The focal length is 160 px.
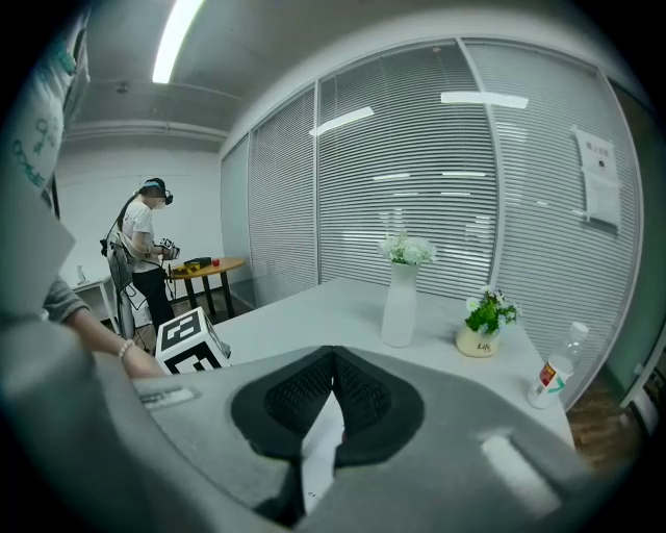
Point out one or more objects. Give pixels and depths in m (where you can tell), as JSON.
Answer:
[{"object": "round table", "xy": [226, 264], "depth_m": 1.510}, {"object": "person", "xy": [145, 249]}, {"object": "book", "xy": [319, 448]}]

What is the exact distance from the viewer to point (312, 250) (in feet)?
3.989

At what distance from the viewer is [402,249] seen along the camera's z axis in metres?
0.357

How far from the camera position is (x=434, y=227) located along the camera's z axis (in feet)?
2.374

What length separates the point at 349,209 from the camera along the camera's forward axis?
98.4 cm

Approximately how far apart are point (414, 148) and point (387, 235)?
52.0cm

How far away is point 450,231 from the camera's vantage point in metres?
0.681

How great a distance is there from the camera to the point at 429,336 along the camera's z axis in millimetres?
436

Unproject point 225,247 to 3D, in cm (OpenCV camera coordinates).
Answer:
(-188.5, -33.0, 236.9)

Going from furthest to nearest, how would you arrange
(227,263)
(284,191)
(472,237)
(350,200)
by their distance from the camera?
1. (227,263)
2. (284,191)
3. (350,200)
4. (472,237)

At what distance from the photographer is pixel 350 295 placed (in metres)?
0.792

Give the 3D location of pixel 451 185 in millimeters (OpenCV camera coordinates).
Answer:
(581, -404, 630)

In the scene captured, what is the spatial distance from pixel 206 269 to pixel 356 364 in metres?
1.841

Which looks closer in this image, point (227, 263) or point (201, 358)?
point (201, 358)

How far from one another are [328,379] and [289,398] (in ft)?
0.128

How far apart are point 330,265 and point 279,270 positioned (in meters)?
0.645

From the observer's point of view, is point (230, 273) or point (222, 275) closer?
point (222, 275)

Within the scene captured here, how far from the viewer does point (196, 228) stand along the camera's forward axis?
207.5 cm
